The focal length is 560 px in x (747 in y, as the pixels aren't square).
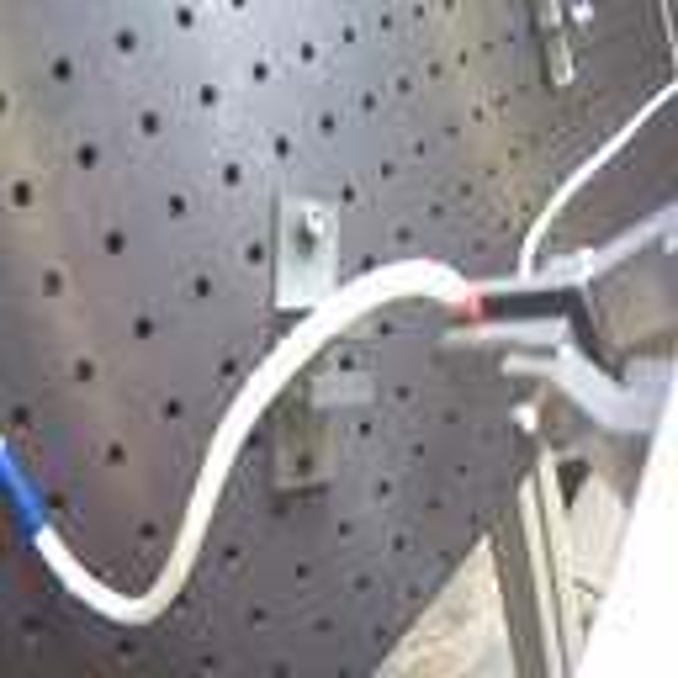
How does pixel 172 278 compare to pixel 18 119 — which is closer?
pixel 18 119

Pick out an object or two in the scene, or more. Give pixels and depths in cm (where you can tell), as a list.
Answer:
- small grey metal clip [309,251]: 22.2 cm
- cord [251,410]

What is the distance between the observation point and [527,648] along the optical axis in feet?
1.259

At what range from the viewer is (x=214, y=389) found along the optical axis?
0.202 metres

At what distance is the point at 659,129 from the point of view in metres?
0.453

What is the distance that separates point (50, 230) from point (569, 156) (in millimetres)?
315

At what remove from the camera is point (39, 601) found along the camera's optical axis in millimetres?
162

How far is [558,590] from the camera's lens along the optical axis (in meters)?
0.377

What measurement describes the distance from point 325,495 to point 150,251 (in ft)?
0.344

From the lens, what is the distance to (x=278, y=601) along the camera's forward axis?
219 mm

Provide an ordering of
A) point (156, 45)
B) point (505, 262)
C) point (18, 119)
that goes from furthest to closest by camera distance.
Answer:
point (505, 262), point (156, 45), point (18, 119)

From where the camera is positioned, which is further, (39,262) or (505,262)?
(505,262)

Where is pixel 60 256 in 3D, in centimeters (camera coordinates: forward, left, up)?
(16.6, 9.3, 2.1)

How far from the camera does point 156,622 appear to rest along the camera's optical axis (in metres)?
0.188

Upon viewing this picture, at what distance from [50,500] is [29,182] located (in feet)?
0.285

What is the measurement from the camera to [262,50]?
0.209 metres

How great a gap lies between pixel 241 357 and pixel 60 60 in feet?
0.345

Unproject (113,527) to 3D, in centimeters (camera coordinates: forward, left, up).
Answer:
(17.9, 8.0, -4.8)
